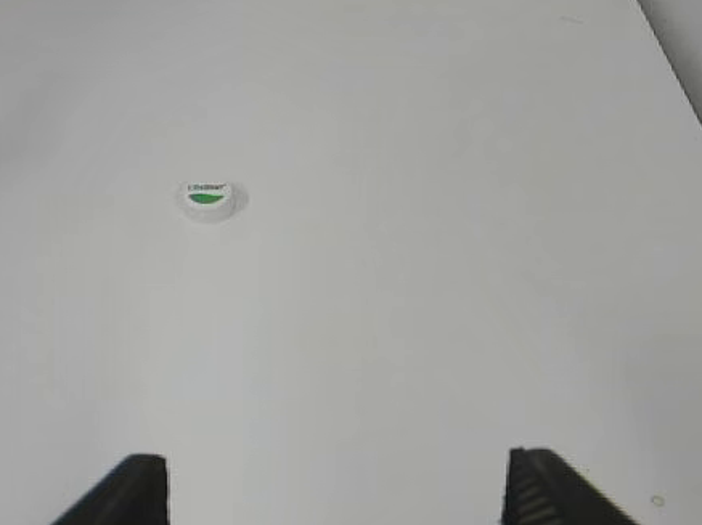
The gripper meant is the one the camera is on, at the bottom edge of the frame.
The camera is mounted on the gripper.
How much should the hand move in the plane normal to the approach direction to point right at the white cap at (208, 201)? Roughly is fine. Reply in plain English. To center the white cap at (208, 201) on the tool axis, the gripper moves 7 centimetres to the left and 5 centimetres down.
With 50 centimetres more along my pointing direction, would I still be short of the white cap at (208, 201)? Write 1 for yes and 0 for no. 0
